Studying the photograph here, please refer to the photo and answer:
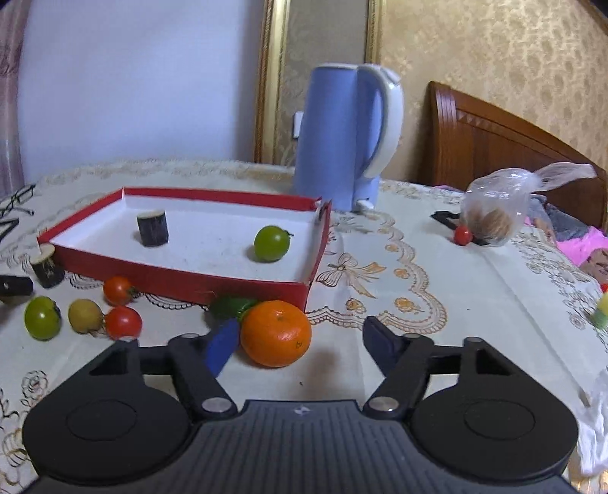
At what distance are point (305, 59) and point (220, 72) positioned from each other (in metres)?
0.310

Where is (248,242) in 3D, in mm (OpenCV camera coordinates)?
(-58, -13, 312)

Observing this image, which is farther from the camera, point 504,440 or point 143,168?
point 143,168

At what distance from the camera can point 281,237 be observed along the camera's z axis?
0.270m

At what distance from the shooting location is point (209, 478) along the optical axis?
3.5cm

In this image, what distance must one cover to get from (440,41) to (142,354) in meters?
1.280

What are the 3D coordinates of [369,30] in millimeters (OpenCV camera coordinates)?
(237, -766, 731)

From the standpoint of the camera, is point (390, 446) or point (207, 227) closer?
point (390, 446)

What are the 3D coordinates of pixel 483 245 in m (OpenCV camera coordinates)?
(0.276, -0.013, 0.366)

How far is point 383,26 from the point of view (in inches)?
30.06

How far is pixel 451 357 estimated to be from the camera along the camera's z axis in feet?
0.256

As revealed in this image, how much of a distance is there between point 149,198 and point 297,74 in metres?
0.700

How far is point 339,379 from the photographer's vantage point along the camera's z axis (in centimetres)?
16.5

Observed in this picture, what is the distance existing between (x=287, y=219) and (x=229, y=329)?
261mm

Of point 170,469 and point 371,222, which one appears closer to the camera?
point 170,469

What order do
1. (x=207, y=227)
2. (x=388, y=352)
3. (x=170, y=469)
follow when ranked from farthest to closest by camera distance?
(x=207, y=227), (x=388, y=352), (x=170, y=469)

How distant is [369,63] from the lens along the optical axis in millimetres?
787

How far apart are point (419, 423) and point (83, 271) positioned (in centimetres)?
29.6

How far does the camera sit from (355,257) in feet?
1.001

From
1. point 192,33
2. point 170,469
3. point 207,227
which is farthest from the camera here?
point 192,33

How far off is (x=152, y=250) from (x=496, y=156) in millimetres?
1245

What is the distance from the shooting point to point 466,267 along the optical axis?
30.3 cm

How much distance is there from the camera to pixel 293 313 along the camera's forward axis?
173mm
